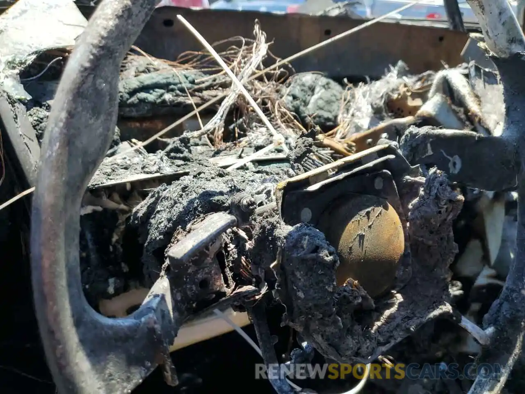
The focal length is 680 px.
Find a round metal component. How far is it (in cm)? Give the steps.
Location: (365, 241)
Endpoints: (350, 195), (382, 294)
Apparent size = √((382 - 350)² + (294 - 195)²) = 104 px
Real size ≈ 7.5 cm
Distance = focal length · real size / apparent size = 680 · 7.5 / 104 = 49.0 cm
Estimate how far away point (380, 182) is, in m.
0.513
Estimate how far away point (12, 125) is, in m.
0.571
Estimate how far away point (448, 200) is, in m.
0.491
